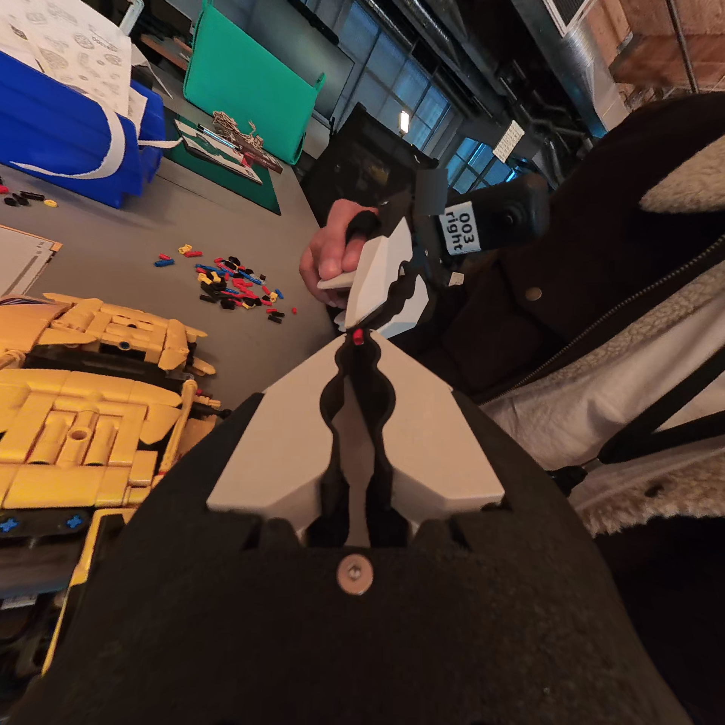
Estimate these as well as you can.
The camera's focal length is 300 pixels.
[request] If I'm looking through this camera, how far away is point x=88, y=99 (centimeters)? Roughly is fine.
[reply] 29 centimeters.
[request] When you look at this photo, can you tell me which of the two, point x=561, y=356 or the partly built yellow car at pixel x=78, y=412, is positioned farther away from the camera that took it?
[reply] Point x=561, y=356.
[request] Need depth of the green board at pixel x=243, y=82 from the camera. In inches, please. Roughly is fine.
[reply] 40 inches.
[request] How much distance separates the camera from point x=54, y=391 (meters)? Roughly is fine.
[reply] 0.13 meters.
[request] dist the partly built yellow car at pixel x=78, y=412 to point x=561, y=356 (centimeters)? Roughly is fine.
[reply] 34 centimeters.
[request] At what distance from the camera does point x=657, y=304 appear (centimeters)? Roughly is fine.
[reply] 23 centimeters.
